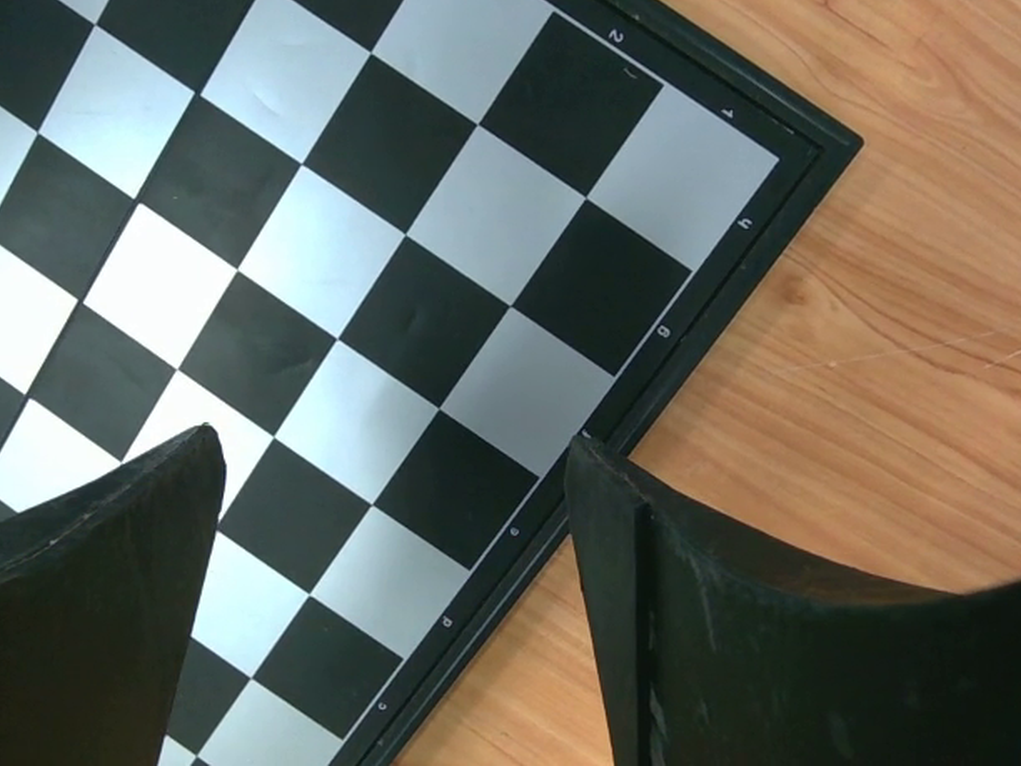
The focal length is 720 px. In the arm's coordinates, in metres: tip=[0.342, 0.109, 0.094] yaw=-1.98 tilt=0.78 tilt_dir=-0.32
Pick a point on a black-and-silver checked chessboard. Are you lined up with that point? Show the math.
Black-and-silver checked chessboard: pixel (356, 211)
Spot straight below the gripper: (421, 403)
Gap right in the picture ≈ -0.018 m
Gap up in the picture ≈ 0.056 m
Picture right, in the arm's axes = (cos(yaw), sin(yaw)) = (cos(-1.98), sin(-1.98)) = (-0.398, -0.917)
Picture up, in the arm's axes = (-sin(yaw), cos(yaw)) = (0.917, -0.398)
Move = gap right × picture right + gap up × picture up = -0.018 × (-0.398, -0.917) + 0.056 × (0.917, -0.398) = (0.059, -0.006) m
New position = tip + move = (0.342, 0.109) + (0.059, -0.006) = (0.401, 0.103) m
Length of the move = √(0.059² + (-0.006)²) = 0.059 m
Lined up (within 0.02 m)? 0.059 ≥ 0.02, so no
